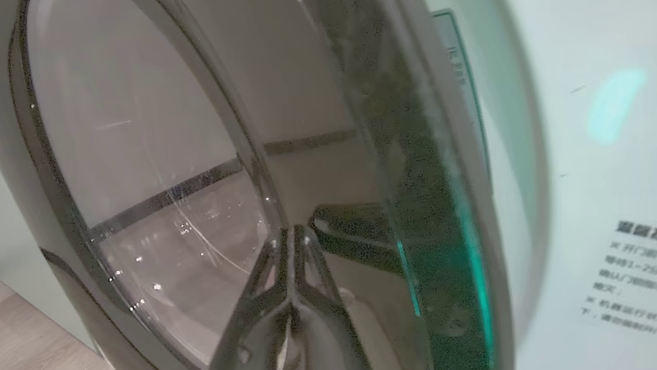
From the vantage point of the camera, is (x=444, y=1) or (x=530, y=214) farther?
(x=530, y=214)

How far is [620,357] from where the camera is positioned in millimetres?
165

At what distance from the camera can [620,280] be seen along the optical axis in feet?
0.495

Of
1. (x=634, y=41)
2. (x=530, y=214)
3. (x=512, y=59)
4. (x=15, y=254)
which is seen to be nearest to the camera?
(x=634, y=41)

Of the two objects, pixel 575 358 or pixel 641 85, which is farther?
pixel 575 358

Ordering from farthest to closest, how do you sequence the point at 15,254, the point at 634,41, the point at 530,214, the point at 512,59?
1. the point at 15,254
2. the point at 530,214
3. the point at 512,59
4. the point at 634,41

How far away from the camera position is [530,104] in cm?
14.4

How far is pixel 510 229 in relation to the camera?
175 mm

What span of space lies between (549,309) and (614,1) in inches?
4.82

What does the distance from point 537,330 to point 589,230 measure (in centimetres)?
5.8

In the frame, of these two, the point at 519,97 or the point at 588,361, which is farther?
the point at 588,361

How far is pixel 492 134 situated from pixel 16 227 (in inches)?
25.52

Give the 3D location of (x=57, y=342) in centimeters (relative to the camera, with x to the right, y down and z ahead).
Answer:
(-58.4, 34.2, 75.1)

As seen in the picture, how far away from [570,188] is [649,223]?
0.027 meters

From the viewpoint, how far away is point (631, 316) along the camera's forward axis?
156 mm

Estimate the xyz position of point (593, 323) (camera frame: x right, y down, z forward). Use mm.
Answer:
(107, 56, 164)

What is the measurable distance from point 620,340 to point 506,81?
0.377 feet

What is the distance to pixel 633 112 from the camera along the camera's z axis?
0.126 m

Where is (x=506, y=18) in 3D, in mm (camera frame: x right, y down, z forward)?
(60, -57, 132)

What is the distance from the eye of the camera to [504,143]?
16.3 cm

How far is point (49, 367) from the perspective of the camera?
0.699 meters

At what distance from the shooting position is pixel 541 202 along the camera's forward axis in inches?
6.30

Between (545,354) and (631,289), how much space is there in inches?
2.02
